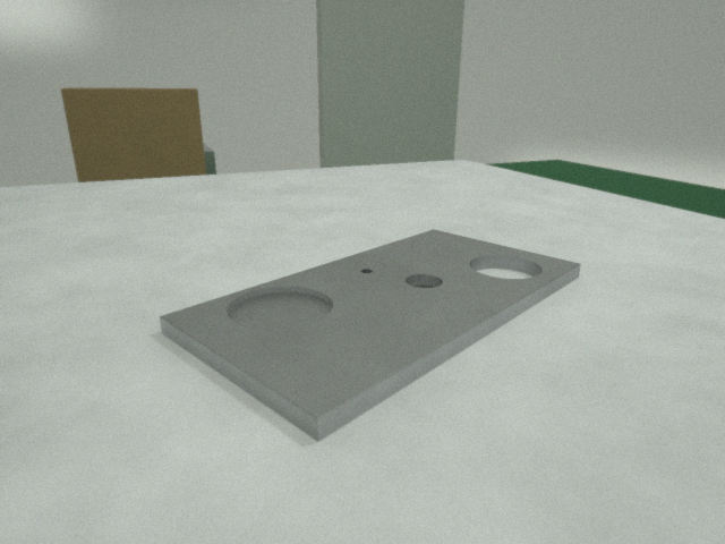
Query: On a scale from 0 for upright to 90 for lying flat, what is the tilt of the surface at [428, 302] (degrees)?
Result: 90 deg
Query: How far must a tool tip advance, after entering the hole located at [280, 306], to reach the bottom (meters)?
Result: 0.003 metres
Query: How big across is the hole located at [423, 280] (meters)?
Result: 0.020 metres
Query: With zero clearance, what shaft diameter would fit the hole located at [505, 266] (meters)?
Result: 0.040 metres
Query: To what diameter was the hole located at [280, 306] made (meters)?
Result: 0.049 metres
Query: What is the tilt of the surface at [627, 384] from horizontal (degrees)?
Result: 0 deg
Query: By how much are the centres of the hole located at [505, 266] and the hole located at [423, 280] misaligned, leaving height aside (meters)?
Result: 0.055 metres
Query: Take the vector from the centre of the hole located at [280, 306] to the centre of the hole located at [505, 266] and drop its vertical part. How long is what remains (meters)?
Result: 0.134 metres
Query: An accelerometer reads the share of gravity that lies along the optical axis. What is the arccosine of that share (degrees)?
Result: 70 deg
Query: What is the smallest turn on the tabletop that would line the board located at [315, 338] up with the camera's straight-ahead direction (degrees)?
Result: 44 deg
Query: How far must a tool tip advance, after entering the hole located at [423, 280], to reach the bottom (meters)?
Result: 0.006 metres
